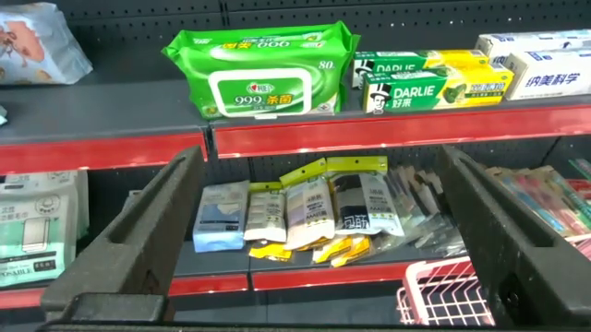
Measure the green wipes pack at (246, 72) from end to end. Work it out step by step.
True span ~ 18.1 cm
Edge pixels: (185, 76), (348, 66)
Span in the image = sqrt((348 - 185)**2 + (76 - 66)**2) = 163 px
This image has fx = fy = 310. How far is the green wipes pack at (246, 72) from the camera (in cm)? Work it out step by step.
Distance from the camera = focal length * true span / span in the image = 310 * 18.1 / 163 = 34.4 cm
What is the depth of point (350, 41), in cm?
33.0
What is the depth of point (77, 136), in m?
0.398
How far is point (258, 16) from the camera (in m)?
0.578
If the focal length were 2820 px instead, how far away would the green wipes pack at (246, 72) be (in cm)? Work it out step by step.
Distance from the camera = focal length * true span / span in the image = 2820 * 18.1 / 163 = 313.1 cm
